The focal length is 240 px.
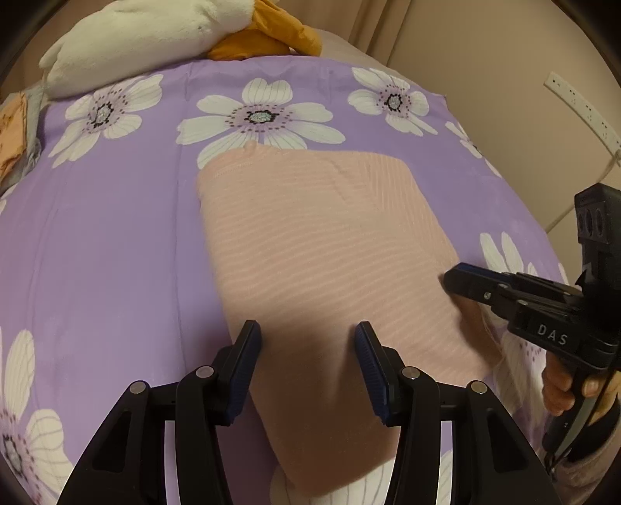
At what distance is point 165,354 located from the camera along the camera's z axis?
12.2 cm

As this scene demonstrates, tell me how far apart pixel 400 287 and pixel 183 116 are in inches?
14.18

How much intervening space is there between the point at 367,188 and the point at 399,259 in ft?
0.245

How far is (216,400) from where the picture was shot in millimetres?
67

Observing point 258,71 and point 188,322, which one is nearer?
point 188,322

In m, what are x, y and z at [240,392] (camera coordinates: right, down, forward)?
(-0.026, 0.047, 0.079)

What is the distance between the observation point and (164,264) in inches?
5.99

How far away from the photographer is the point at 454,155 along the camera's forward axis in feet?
1.267

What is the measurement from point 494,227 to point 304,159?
0.302m

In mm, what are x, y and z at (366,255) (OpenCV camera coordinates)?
(37, -8, 152)

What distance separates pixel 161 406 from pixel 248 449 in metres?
0.074

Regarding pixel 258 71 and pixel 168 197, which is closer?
pixel 168 197

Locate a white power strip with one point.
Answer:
(582,113)

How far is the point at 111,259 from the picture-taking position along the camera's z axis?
14.3cm

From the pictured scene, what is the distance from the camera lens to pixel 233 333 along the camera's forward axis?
121 millimetres

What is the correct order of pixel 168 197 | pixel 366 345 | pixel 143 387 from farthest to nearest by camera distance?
pixel 168 197
pixel 366 345
pixel 143 387

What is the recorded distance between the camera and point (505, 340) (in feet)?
0.588

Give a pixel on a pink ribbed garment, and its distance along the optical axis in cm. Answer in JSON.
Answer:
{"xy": [318, 249], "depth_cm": 14.6}

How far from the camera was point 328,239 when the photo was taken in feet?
0.499
